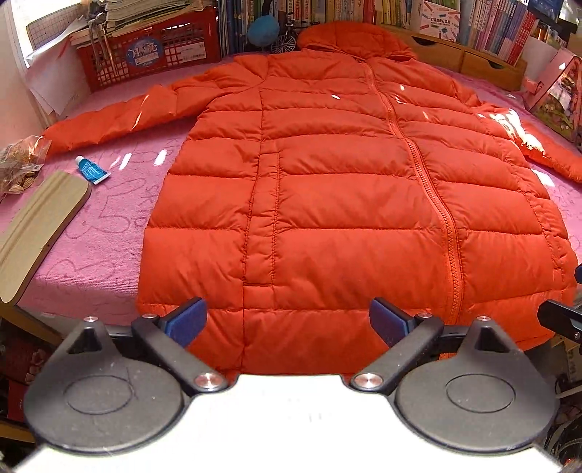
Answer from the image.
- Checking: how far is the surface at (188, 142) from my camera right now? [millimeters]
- The surface at (188, 142) has a depth from the camera of 247 mm.
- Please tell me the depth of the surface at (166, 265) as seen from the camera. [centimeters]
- Relative to the camera, the surface at (166, 265) sits at a depth of 17.0 cm.
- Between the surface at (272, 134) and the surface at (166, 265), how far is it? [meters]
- Going straight from the surface at (166, 265) to the surface at (272, 134) covers 0.163 m.
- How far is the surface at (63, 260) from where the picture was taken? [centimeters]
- From where the picture was taken, the surface at (63, 260) is about 19.5 cm away.
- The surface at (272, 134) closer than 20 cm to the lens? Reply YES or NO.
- NO.
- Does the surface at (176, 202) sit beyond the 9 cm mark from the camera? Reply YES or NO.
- YES.
